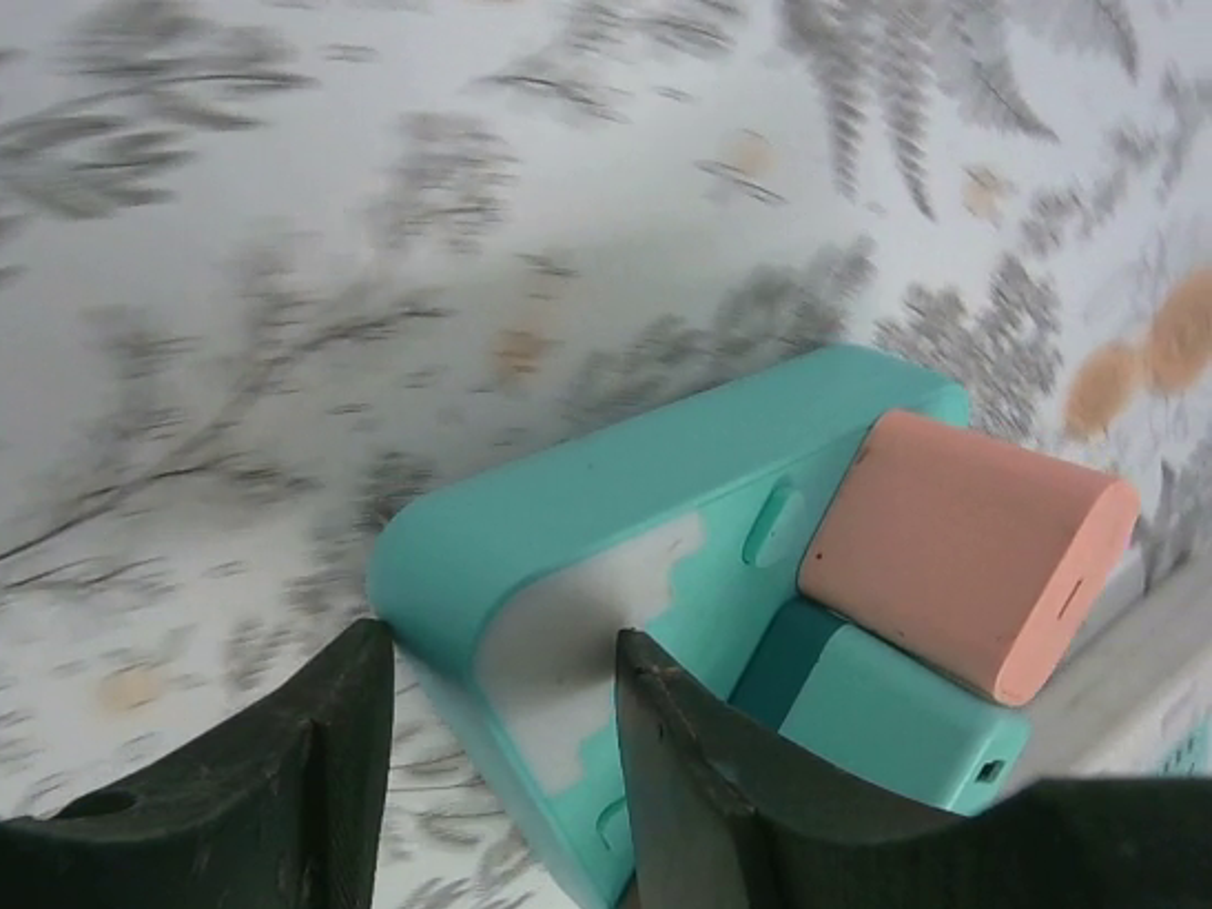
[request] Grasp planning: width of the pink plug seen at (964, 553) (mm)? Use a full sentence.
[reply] The pink plug seen at (964, 553) has a width of 49 millimetres.
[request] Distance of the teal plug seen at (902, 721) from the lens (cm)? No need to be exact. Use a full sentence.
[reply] The teal plug seen at (902, 721) has a depth from the camera of 15 centimetres.
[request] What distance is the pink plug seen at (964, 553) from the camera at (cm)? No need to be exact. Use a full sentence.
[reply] The pink plug seen at (964, 553) is at a depth of 15 centimetres.
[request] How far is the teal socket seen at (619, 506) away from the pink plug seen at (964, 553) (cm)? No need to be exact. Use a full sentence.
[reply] Measured in 3D, the distance from the teal socket seen at (619, 506) to the pink plug seen at (964, 553) is 6 centimetres.
